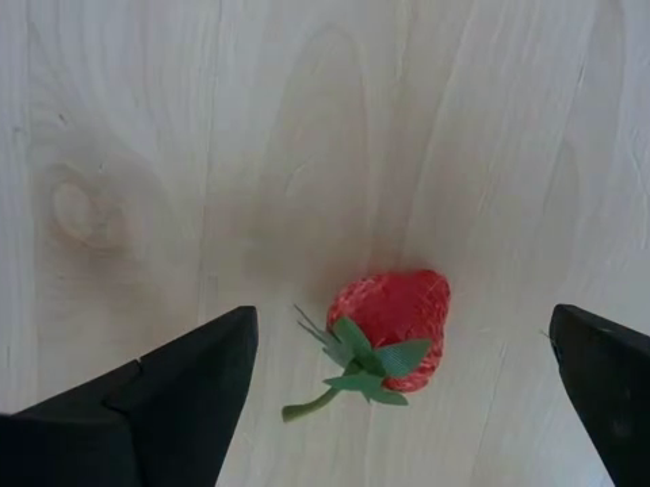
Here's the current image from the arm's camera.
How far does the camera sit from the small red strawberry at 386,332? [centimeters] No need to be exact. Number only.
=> 11
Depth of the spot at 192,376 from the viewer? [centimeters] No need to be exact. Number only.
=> 7
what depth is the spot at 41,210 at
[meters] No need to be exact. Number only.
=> 0.12
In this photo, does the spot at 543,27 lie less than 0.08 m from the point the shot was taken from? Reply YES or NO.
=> NO
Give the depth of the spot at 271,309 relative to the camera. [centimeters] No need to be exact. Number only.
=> 13
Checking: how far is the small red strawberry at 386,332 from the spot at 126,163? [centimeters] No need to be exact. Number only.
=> 8
